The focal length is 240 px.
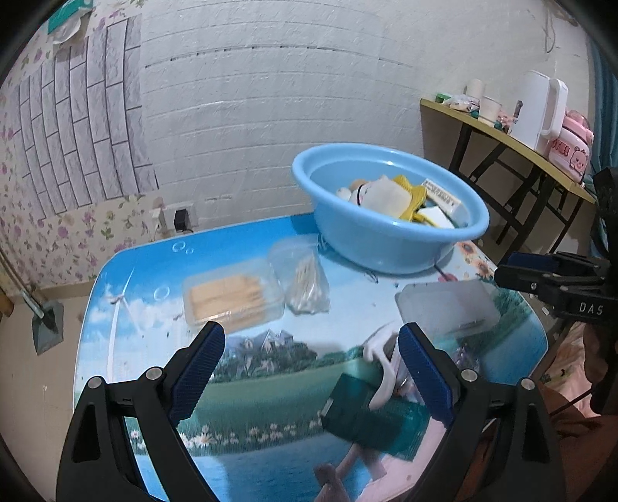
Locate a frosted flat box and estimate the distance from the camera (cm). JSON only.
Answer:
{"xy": [448, 304], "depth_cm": 20.2}

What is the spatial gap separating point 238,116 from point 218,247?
0.473m

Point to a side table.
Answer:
(526,152)

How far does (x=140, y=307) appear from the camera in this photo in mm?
209

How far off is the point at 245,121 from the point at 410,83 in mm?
552

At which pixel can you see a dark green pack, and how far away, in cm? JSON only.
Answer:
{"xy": [370, 416], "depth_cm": 14.6}

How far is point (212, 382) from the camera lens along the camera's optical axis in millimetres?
166

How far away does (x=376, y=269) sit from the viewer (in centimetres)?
26.0

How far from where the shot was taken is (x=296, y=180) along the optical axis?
0.235 meters

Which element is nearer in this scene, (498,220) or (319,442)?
(319,442)

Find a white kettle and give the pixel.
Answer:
(537, 112)

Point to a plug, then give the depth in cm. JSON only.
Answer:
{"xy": [179, 220], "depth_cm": 66.5}

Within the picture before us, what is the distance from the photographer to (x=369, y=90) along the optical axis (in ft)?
1.907

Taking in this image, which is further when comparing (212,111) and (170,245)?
(212,111)

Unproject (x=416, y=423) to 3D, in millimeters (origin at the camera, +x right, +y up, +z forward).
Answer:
(84, -131, 139)

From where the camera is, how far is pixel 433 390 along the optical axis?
0.222 feet

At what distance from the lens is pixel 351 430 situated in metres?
0.143

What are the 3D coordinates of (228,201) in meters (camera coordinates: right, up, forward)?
(-0.270, 0.189, 0.736)

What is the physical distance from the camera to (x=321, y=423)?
0.148m

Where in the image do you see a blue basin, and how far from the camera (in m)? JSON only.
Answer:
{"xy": [390, 247], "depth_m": 0.221}

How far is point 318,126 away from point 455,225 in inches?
22.05

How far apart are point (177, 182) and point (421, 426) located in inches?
31.35

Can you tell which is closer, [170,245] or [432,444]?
[432,444]
